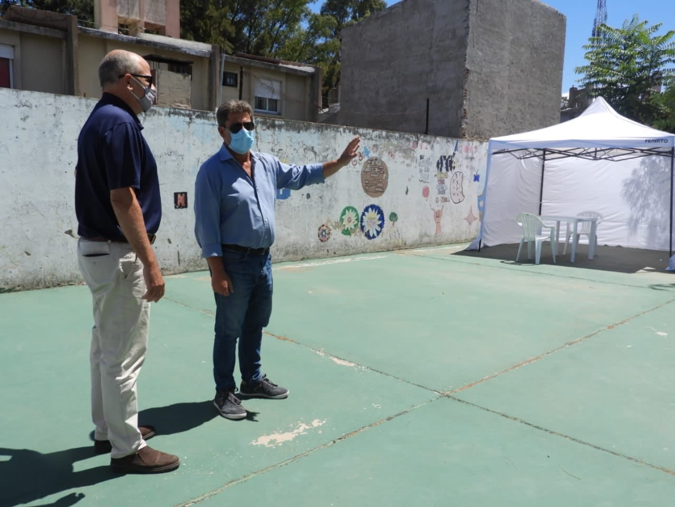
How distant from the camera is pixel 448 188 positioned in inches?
463

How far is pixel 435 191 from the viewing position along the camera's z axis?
37.6 feet

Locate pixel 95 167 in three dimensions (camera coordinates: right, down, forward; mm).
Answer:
(-1034, -368, 2354)

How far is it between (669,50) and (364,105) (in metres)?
10.9

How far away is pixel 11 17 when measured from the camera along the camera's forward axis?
14.8m

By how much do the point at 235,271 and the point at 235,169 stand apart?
0.57 m

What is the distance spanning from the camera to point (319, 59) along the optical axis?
102 ft

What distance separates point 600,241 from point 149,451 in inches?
498

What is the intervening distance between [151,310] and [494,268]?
5.68 meters

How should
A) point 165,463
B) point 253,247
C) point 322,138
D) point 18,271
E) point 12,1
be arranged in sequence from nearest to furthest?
point 165,463 < point 253,247 < point 18,271 < point 322,138 < point 12,1

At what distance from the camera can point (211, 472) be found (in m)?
2.58

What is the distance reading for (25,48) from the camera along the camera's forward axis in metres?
14.2

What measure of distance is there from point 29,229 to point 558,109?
15.7 m

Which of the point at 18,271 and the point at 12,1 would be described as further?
the point at 12,1

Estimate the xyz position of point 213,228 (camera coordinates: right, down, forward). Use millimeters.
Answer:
(-666, -134, 2957)

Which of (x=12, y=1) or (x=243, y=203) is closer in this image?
(x=243, y=203)

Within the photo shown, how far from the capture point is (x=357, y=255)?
9.91 metres

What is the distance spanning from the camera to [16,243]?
6.05m

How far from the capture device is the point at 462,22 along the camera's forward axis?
14086 millimetres

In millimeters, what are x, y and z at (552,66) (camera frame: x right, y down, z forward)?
(6454, -5599, 16562)

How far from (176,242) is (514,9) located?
40.2ft

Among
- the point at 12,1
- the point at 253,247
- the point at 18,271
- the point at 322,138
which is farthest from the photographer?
the point at 12,1

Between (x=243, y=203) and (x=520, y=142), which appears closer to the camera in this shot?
(x=243, y=203)
